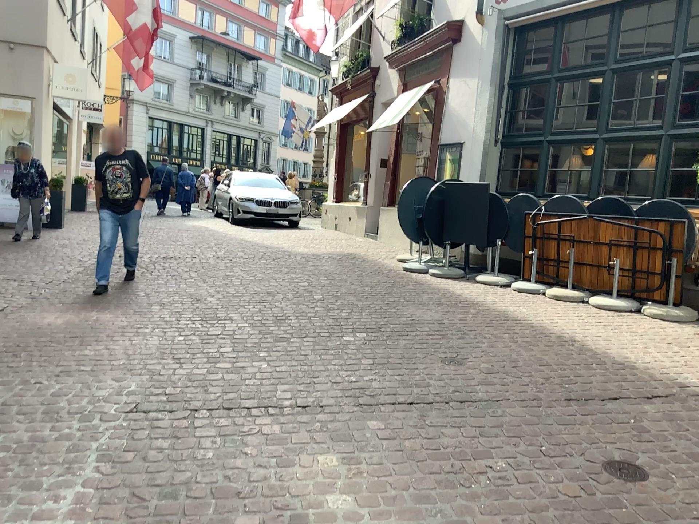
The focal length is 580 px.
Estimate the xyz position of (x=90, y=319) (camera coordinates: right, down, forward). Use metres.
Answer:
(-1.99, 0.45, 4.57)

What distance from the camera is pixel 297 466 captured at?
2492 millimetres

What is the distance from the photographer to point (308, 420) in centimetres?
294

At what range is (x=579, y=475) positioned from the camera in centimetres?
247

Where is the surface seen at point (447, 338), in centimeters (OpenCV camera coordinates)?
(79, 58, 445)

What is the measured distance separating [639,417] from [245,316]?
3.00 m

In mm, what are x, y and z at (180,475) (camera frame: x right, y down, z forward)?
(-675, 877, 2398)

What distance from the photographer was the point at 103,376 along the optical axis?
341 cm

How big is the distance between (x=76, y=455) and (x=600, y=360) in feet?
10.8

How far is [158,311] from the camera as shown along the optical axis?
489 cm

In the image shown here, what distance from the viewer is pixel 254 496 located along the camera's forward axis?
226cm

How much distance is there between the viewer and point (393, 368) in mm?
3740

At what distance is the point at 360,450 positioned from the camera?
8.69 feet

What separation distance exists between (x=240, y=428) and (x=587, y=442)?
167cm

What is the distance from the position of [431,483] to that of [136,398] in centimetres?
166

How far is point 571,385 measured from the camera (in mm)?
3529

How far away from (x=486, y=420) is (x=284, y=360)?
4.65ft
